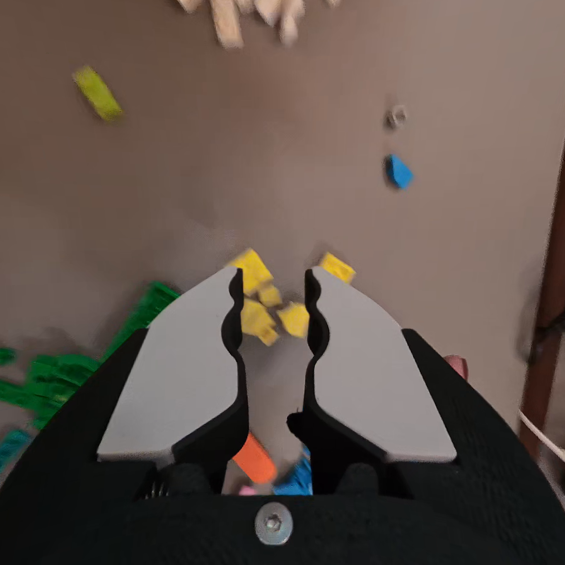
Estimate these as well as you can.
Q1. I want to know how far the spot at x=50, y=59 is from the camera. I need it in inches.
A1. 5.1 inches

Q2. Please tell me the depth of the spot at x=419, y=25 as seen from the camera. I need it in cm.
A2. 15.1 centimeters

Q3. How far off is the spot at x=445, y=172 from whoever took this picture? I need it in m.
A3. 0.170 meters

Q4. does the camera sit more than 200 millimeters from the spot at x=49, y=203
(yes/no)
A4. no

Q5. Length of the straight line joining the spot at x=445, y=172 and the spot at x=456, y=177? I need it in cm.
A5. 0.7 centimeters

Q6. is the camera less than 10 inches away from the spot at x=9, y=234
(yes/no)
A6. yes

